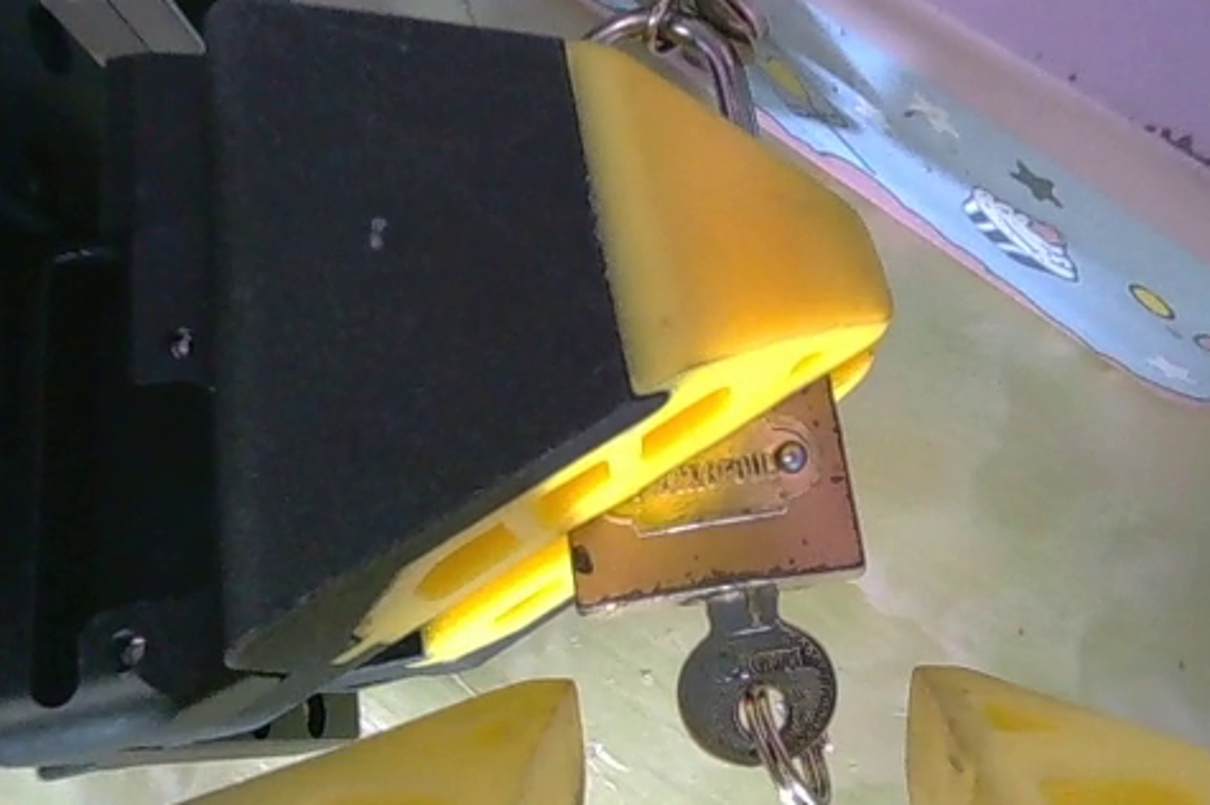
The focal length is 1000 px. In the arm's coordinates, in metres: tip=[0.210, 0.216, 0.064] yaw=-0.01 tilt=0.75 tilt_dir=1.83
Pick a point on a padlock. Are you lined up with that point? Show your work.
Padlock: at (732, 513)
Going straight down, the gripper lands at: (759, 715)
Offset right in the image ≈ -0.001 m
Offset up in the image ≈ 0.020 m
Image right, in the arm's axes = (cos(yaw), sin(yaw)) = (cos(-0.01), sin(-0.01)) = (1.000, -0.010)
Image up, in the arm's axes = (-sin(yaw), cos(yaw)) = (0.010, 1.000)
Move = offset right * image right + offset up * image up = -0.001 * (1.000, -0.010) + 0.020 * (0.010, 1.000) = (-0.001, 0.020) m
Target = tip + move = (0.210, 0.216) + (-0.001, 0.020) = (0.209, 0.236) m
Length of the move = sqrt((-0.001)^2 + 0.020^2) = 0.02002 m
Lined up (within 0.02 m)? 0.02002 >= 0.02, so no
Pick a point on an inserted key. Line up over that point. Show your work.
Inserted key: at (760, 686)
Going straight down, the gripper lands at: (759, 715)
Offset right in the image ≈ 0.000 m
Offset up in the image ≈ 0.003 m
Image right, in the arm's axes = (cos(yaw), sin(yaw)) = (cos(-0.01), sin(-0.01)) = (1.000, -0.010)
Image up, in the arm's axes = (-sin(yaw), cos(yaw)) = (0.010, 1.000)
Move = offset right * image right + offset up * image up = 0.000 * (1.000, -0.010) + 0.003 * (0.010, 1.000) = (0.000, 0.003) m
Target = tip + move = (0.210, 0.216) + (0.000, 0.003) = (0.210, 0.219) m
Length of the move = sqrt(0.000^2 + 0.003^2) = 0.003 m
Already lined up (within 0.02 m)? 0.003 < 0.02, so yes
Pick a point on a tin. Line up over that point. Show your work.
Tin: at (1124, 52)
Going straight down, the gripper lands at: (759, 715)
Offset right in the image ≈ 0.038 m
Offset up in the image ≈ 0.053 m
Image right, in the arm's axes = (cos(yaw), sin(yaw)) = (cos(-0.01), sin(-0.01)) = (1.000, -0.010)
Image up, in the arm's axes = (-sin(yaw), cos(yaw)) = (0.010, 1.000)
Move = offset right * image right + offset up * image up = 0.038 * (1.000, -0.010) + 0.053 * (0.010, 1.000) = (0.039, 0.053) m
Target = tip + move = (0.210, 0.216) + (0.039, 0.053) = (0.249, 0.269) m
Length of the move = sqrt(0.039^2 + 0.053^2) = 0.066 m
Already lined up (within 0.02 m)? 0.066 >= 0.02, so no
